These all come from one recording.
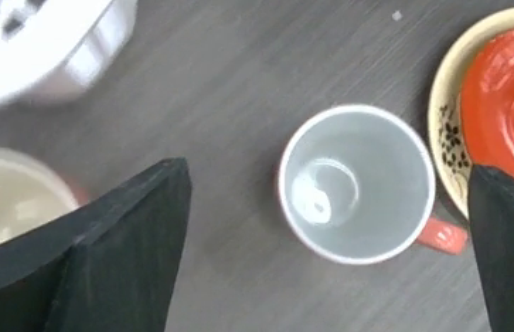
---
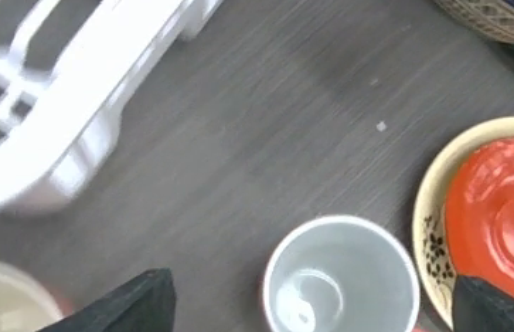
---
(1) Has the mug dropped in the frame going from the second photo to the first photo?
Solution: No.
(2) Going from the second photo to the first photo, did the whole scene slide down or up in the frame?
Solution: Up.
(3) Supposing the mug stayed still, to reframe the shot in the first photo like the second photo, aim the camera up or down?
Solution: Up.
